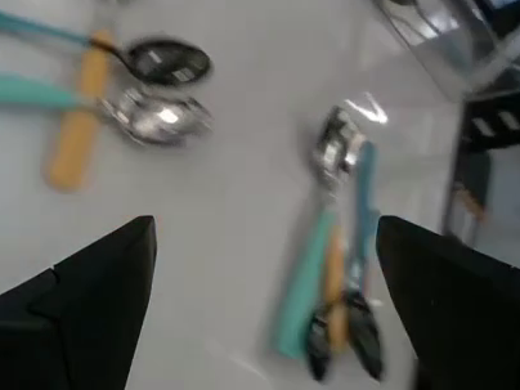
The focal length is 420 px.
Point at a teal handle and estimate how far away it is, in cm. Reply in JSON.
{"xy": [300, 301], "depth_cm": 30.9}
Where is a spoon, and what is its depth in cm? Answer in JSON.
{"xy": [166, 62], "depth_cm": 25.2}
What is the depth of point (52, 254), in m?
0.227
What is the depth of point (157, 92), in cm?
26.8
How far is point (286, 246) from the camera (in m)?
0.324
